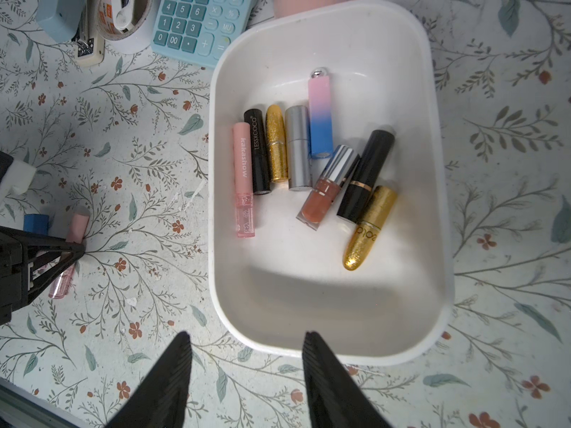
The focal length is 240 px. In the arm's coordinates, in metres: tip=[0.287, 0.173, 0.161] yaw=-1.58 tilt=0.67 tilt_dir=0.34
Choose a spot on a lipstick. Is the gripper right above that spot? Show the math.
Lipstick: at (340, 165)
Where the gripper would land: (291, 289)
Gap right in the picture ≈ 0.049 m
Gap up in the picture ≈ 0.106 m
Picture right, in the arm's axes = (cos(yaw), sin(yaw)) = (cos(-1.58), sin(-1.58)) = (-0.009, -1.000)
Picture up, in the arm's axes = (-sin(yaw), cos(yaw)) = (1.000, -0.009)
Move = gap right · picture right + gap up · picture up = 0.049 · (-0.009, -1.000) + 0.106 · (1.000, -0.009) = (0.106, -0.050) m
Goal = tip + move = (0.287, 0.173) + (0.106, -0.050) = (0.393, 0.123) m
Length of the move = √(0.106² + (-0.050)²) = 0.117 m
Lined up (within 0.02 m)? 0.117 ≥ 0.02, so no
